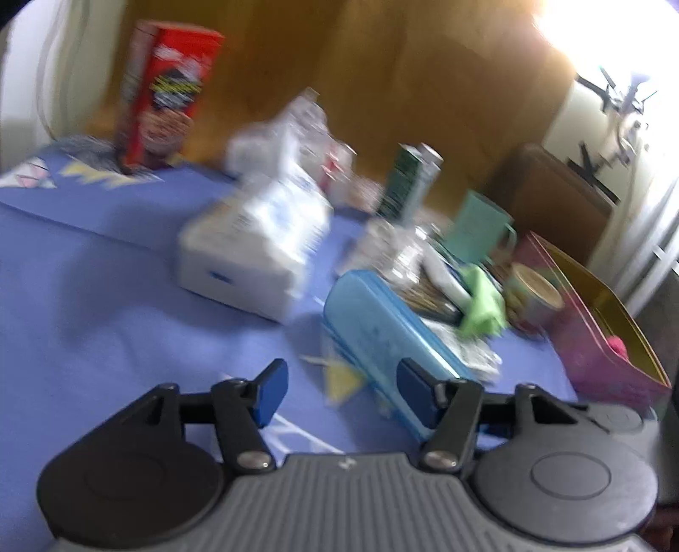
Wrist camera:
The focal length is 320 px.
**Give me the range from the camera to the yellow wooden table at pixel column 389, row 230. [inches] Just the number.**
Yellow wooden table not visible.

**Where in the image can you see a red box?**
column 169, row 88

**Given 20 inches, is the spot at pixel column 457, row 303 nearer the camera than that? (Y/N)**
Y.

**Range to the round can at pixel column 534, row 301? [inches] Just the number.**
12.8

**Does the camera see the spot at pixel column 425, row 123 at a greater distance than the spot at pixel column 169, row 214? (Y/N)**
Y.

